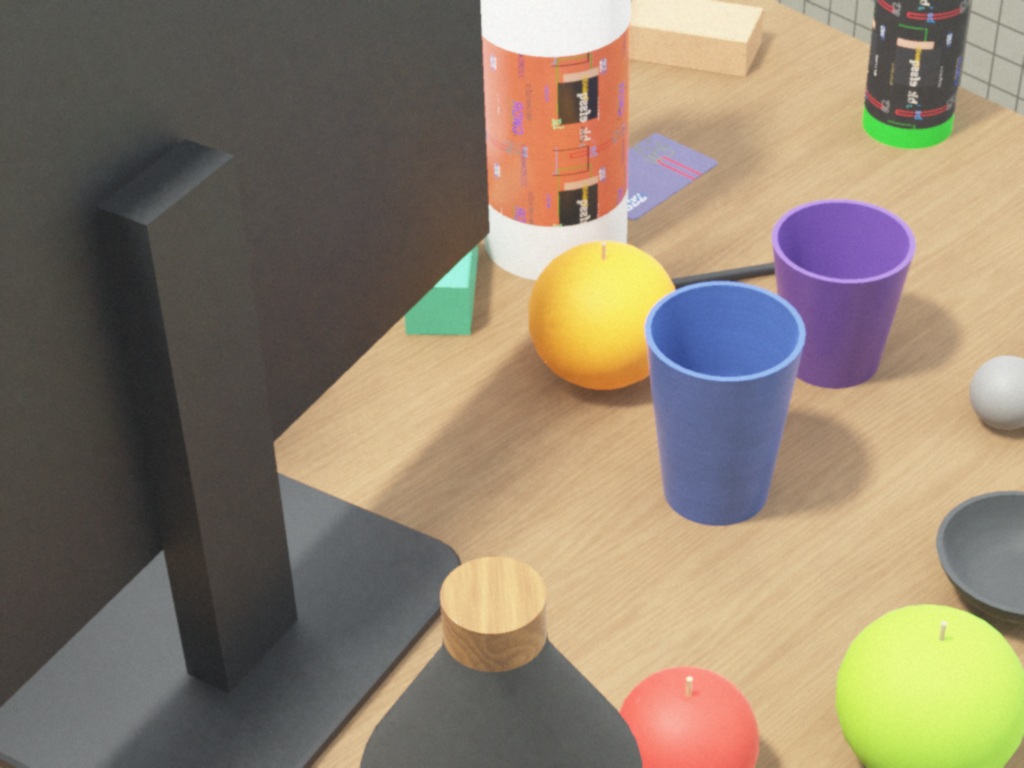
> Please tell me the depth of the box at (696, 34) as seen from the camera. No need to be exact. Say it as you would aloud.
One hundred thirty-five centimetres
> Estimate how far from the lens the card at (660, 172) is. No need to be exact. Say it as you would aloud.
One hundred twenty-seven centimetres
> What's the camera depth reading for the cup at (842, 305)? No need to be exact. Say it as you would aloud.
One hundred five centimetres
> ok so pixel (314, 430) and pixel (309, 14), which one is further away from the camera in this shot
Pixel (314, 430)
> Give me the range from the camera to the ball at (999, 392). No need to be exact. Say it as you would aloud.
One hundred five centimetres
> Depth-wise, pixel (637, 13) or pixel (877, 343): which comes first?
Pixel (877, 343)
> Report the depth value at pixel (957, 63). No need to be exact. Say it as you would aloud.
One hundred twenty-five centimetres
